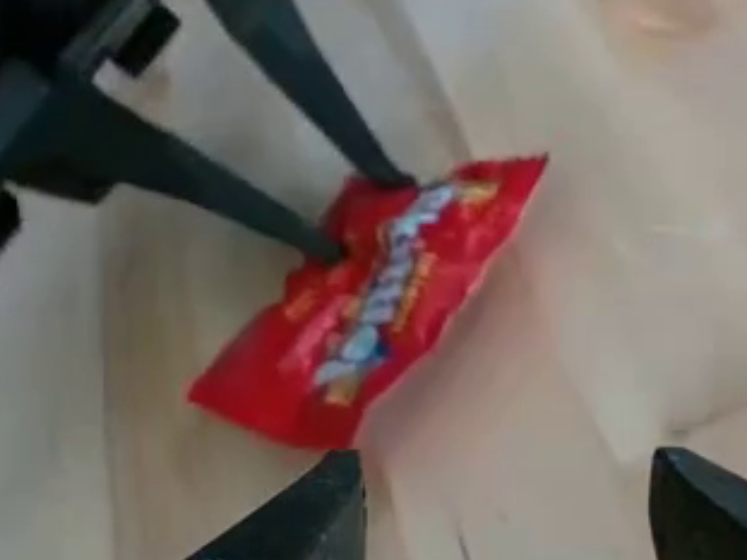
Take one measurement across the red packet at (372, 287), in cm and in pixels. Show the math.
True span ≈ 8.2 cm
Edges: (263, 431), (467, 164)
Apparent span = √((467 − 263)² + (431 − 164)²) = 336 px
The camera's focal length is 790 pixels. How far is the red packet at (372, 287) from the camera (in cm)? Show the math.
Distance from the camera = focal length × true span / apparent span = 790 × 8.2 / 336 = 19.3 cm
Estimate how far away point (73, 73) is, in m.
0.183
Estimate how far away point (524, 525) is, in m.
0.153
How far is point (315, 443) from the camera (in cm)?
17.9
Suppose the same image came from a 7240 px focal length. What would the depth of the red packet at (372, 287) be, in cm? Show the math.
Distance from the camera = focal length × true span / apparent span = 7240 × 8.2 / 336 = 176.7 cm
